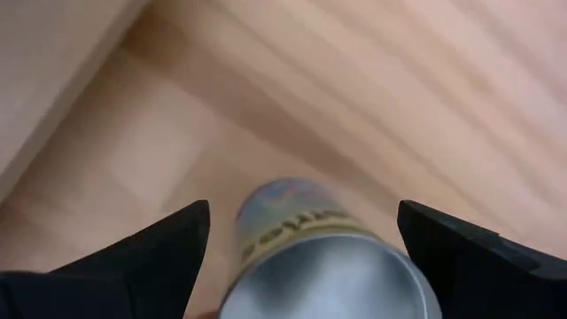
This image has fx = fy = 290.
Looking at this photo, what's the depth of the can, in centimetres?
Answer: 10.7 centimetres
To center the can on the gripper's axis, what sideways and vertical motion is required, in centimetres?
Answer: left 0.2 centimetres / down 1.0 centimetres
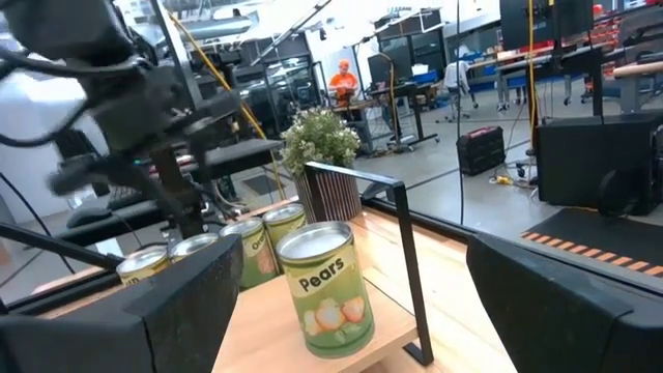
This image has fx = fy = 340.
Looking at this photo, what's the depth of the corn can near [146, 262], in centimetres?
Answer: 43.0 centimetres
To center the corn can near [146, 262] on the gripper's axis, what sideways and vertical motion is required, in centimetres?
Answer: left 24.6 centimetres / down 18.5 centimetres
